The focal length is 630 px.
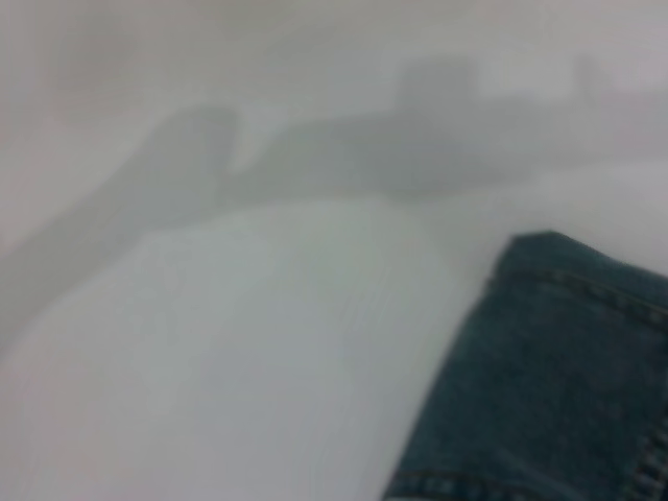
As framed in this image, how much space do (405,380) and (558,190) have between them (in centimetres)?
12.5

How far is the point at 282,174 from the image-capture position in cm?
37.0

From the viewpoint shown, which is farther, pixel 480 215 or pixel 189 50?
pixel 189 50

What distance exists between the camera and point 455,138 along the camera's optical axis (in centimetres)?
35.3

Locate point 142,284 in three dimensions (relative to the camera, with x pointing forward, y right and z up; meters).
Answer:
(0.353, -0.111, -0.018)

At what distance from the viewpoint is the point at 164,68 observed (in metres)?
0.450

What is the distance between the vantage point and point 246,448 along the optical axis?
0.942 ft

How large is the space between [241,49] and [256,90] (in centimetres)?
4.5

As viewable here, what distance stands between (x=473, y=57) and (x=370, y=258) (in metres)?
0.149

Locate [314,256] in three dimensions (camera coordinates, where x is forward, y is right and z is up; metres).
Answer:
(0.335, -0.014, -0.002)

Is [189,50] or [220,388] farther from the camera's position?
[189,50]

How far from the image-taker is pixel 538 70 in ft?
1.198

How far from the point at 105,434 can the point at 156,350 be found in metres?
0.046

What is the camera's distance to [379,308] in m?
0.308

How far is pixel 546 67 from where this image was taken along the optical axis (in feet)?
1.199

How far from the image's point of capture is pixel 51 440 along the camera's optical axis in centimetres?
31.5
